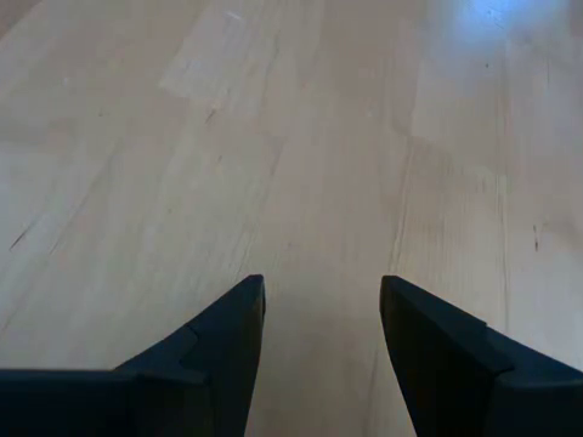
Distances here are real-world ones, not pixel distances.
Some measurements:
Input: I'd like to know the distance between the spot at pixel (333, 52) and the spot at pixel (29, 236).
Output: 13.0 cm
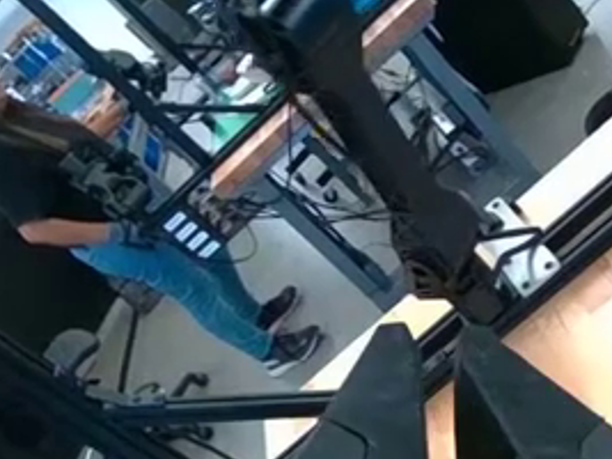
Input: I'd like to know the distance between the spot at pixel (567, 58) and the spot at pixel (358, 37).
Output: 239.4 cm
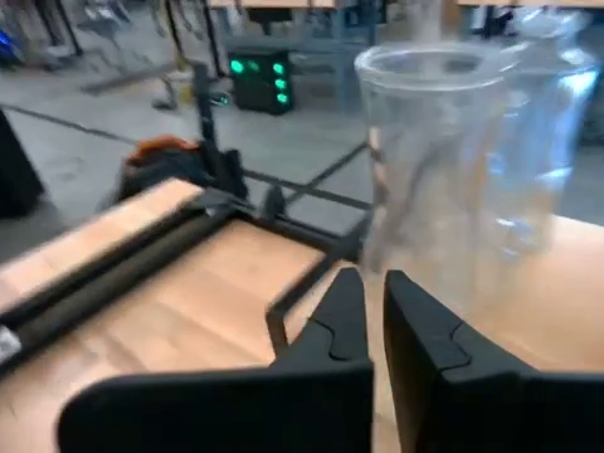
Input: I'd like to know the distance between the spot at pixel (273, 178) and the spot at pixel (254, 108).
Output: 127.1 cm
